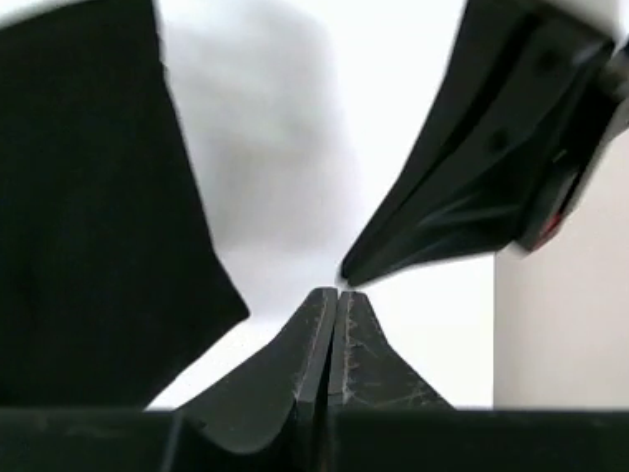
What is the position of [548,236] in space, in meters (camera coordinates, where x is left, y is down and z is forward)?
(-0.101, 0.000, 0.274)

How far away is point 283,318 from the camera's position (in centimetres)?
40.3

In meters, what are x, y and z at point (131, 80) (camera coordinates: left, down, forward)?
(0.072, -0.062, 0.264)

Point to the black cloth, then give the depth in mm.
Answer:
[12, 209], 222 mm

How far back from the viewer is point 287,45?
1.322 ft

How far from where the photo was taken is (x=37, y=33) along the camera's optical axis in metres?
0.23

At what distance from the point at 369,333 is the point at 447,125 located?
146 millimetres

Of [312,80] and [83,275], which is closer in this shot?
[83,275]

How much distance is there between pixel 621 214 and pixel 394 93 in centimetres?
40.4

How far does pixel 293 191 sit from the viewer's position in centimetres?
41.2

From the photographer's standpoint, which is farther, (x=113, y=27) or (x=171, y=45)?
(x=171, y=45)

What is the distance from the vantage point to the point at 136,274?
274 millimetres

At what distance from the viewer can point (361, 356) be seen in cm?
10.1

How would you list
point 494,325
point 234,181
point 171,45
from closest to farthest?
1. point 171,45
2. point 234,181
3. point 494,325

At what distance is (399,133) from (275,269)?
21.0 cm

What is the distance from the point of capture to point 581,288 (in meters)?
0.80

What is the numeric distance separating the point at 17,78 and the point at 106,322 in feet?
0.32

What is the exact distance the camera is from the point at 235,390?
0.295 ft
